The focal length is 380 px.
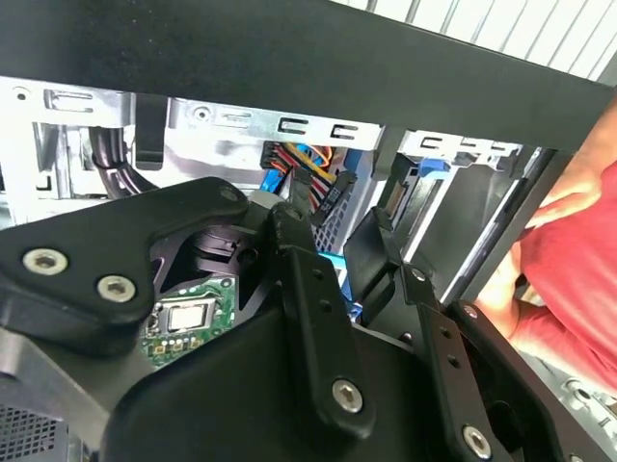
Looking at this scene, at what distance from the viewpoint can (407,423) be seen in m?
0.074

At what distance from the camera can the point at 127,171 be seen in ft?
0.530

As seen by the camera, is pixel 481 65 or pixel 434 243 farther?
pixel 434 243

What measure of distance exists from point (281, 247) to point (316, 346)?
0.040 meters

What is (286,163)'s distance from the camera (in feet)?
0.586

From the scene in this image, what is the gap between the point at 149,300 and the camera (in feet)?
0.230

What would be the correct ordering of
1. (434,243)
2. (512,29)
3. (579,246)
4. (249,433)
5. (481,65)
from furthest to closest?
(579,246) → (512,29) → (434,243) → (481,65) → (249,433)

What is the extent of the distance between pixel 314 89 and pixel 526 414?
4.45 inches

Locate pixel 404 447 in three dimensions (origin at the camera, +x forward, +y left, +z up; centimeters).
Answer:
(6.9, -1.8, -4.0)

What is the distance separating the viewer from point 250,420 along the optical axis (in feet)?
0.203

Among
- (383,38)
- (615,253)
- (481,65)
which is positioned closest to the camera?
(383,38)

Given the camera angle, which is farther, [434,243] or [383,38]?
[434,243]

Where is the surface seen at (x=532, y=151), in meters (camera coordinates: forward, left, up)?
(0.207, -0.123, 0.042)

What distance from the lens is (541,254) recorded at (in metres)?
0.710

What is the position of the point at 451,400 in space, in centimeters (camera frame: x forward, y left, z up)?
(7.4, -2.8, -3.4)

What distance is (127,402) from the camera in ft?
0.185

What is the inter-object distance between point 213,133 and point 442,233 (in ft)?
0.712

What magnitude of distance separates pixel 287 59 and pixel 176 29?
3.4 cm

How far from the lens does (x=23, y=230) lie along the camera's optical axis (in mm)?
69

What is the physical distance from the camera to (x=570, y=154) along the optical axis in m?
0.214

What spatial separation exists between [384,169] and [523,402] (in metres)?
0.106

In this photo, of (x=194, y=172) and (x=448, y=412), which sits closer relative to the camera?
(x=448, y=412)

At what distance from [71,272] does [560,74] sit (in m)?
0.208
